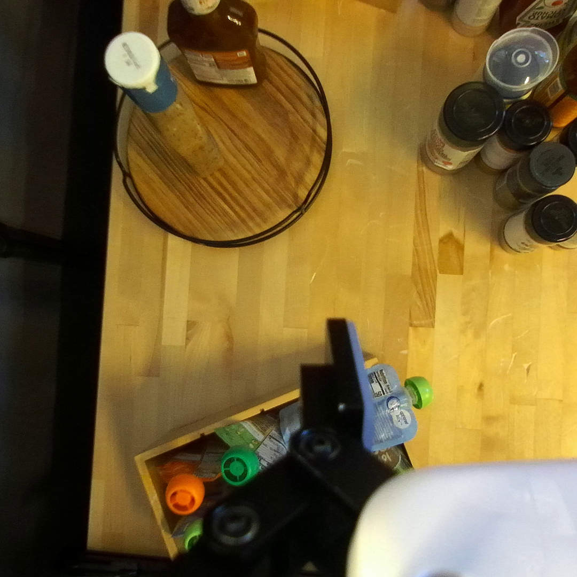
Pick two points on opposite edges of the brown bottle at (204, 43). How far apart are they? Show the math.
Actual size ≈ 8.1 cm
Endpoints: (173, 43), (258, 43)
Size in the image = 258 − 173 = 85 px
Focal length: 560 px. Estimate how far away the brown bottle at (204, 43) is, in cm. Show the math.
Depth = focal length × actual size / size in the image = 560 × 8.1 / 85 = 53.4 cm
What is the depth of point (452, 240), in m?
0.629
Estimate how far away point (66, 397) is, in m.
0.869
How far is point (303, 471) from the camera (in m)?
0.101
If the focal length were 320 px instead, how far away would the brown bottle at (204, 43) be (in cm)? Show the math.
Depth = focal length × actual size / size in the image = 320 × 8.1 / 85 = 30.5 cm
